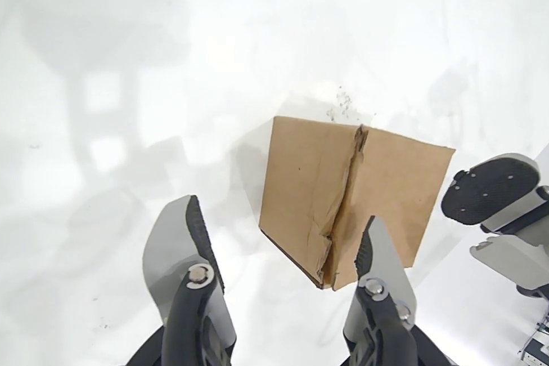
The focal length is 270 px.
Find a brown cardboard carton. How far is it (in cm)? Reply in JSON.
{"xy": [329, 175], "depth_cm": 12.8}
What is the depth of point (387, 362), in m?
0.065
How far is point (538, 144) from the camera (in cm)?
40.3
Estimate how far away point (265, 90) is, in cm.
16.5
